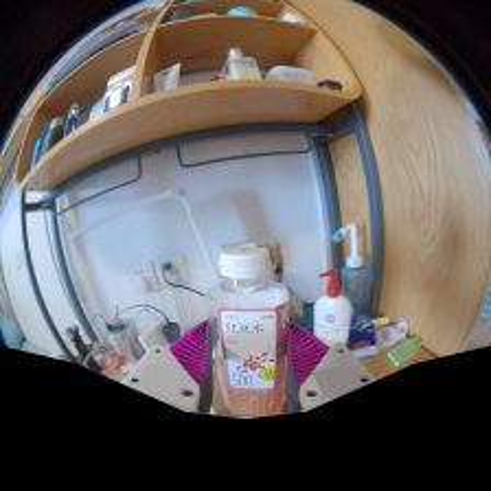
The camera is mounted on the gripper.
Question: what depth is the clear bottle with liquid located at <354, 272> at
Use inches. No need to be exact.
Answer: 15 inches.

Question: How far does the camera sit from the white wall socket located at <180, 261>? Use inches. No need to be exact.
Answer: 19 inches.

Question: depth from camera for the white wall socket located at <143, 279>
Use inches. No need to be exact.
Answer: 18 inches.

